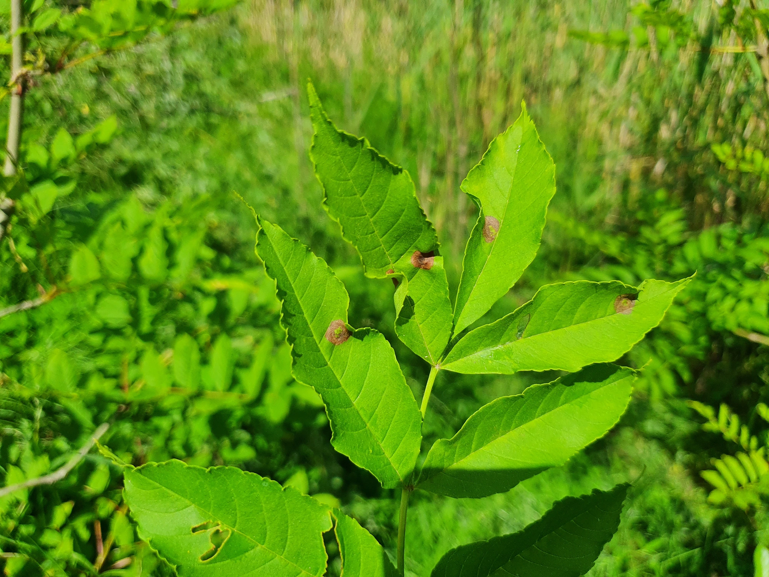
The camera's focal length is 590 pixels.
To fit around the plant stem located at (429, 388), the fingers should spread 0.002 metres.
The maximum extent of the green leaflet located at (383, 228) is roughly 0.079 metres.
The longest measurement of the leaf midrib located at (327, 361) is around 0.076 metres.
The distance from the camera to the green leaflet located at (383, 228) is 0.160 metres.
